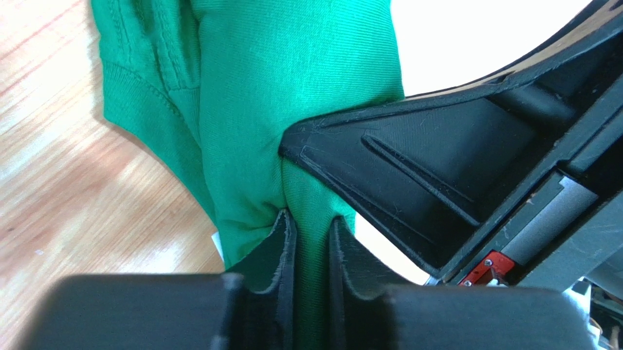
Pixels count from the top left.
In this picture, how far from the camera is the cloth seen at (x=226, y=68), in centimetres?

Approximately 11.5cm.

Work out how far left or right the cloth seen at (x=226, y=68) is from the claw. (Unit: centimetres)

Maybe 3.2cm left.

